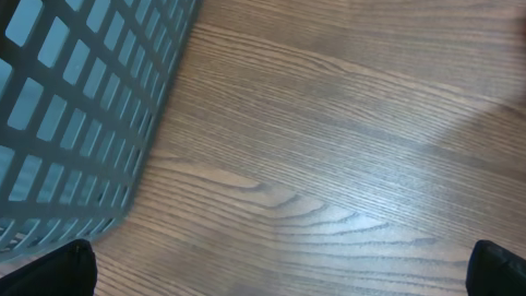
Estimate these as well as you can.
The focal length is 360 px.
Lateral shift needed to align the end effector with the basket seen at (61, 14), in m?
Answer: left: 0.11 m
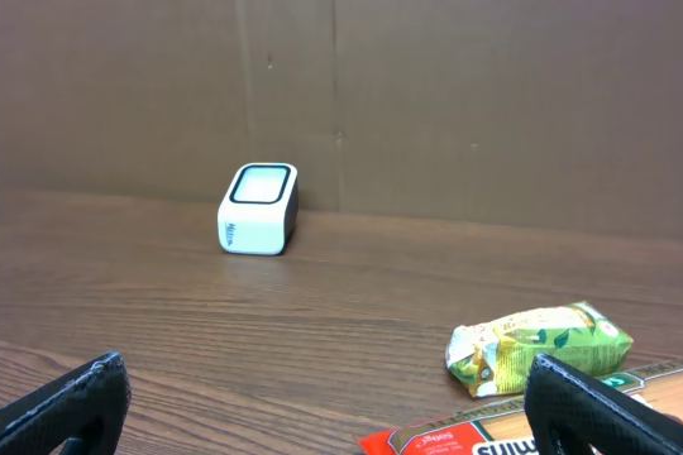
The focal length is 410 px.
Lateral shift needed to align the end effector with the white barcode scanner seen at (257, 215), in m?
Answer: left: 0.09 m
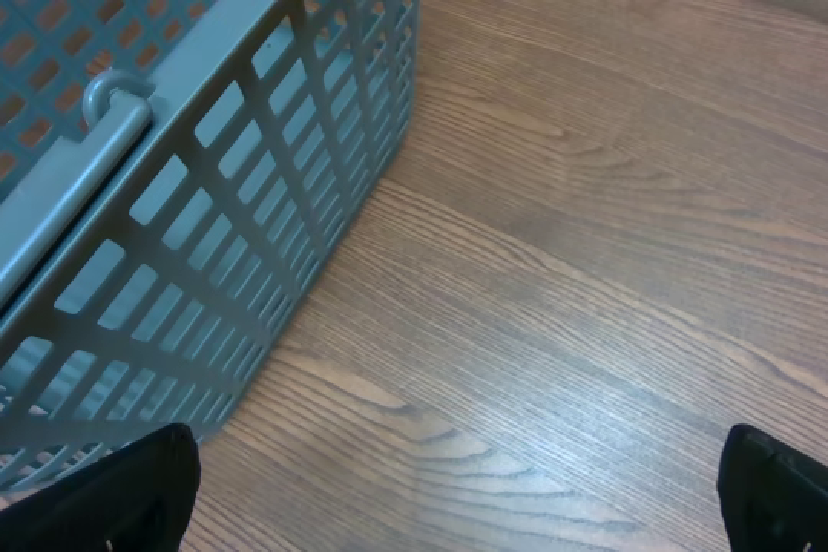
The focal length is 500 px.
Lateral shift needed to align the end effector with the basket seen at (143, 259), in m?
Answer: left: 0.11 m
